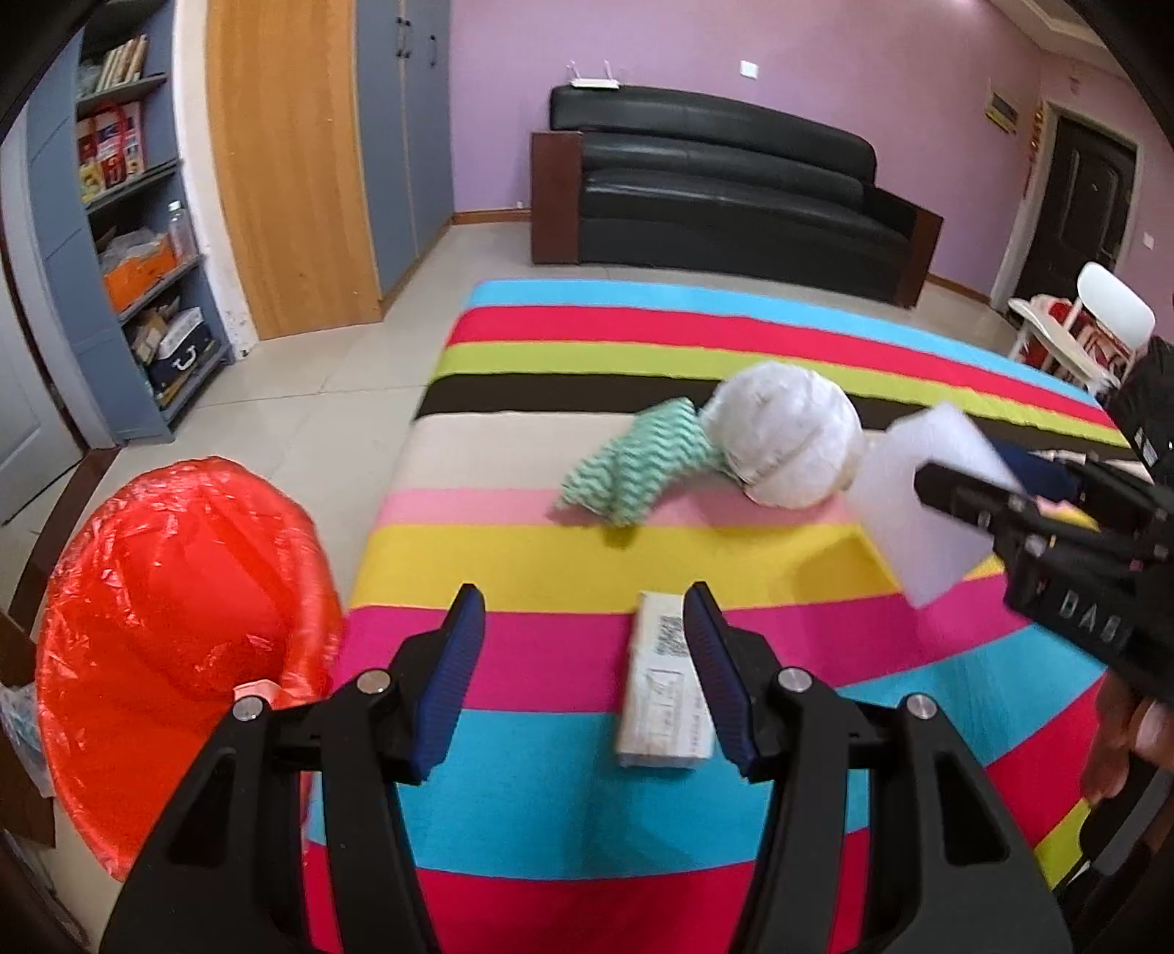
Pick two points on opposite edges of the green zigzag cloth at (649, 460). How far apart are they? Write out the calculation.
Physical size ≈ 7.0 cm
Edge pixels: (581, 507), (701, 425)
Size in pixels = √((701 − 581)² + (507 − 425)²) = 145 px
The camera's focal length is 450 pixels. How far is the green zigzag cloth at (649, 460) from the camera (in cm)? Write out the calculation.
Depth = focal length × physical size / size in pixels = 450 × 7.0 / 145 = 21.7 cm
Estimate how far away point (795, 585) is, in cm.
19.2
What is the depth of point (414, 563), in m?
0.192
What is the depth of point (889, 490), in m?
0.151
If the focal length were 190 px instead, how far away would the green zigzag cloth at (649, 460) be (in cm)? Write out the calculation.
Depth = focal length × physical size / size in pixels = 190 × 7.0 / 145 = 9.2 cm
